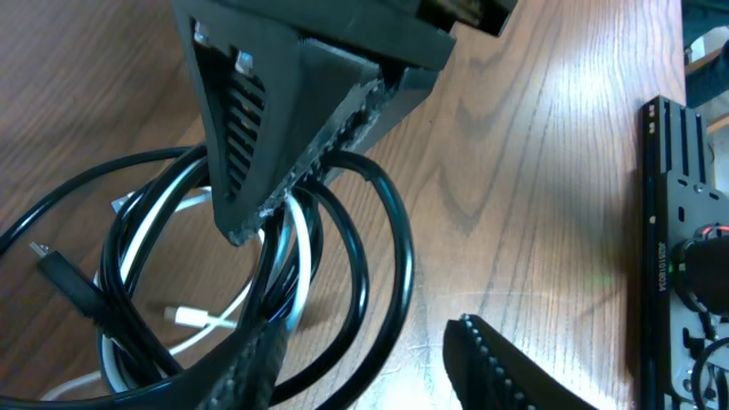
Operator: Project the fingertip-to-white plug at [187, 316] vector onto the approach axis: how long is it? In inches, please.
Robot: About 4.3 in.
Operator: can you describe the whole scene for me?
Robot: a wood-grain surface is seen from close up, with a bundle of black and white cables looped on the left beside a dark angular piece with a slotted side. two dark textured gripper fingertips poke in from the bottom. on the right there's a long black metal piece with holes and some wires, and part of a person or chair may be showing in the top right corner.
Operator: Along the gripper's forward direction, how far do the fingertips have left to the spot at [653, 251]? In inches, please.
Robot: About 8.1 in.
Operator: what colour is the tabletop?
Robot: the tabletop is brown with a wood grain pattern.
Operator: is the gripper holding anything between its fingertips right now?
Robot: nothing between the fingertips
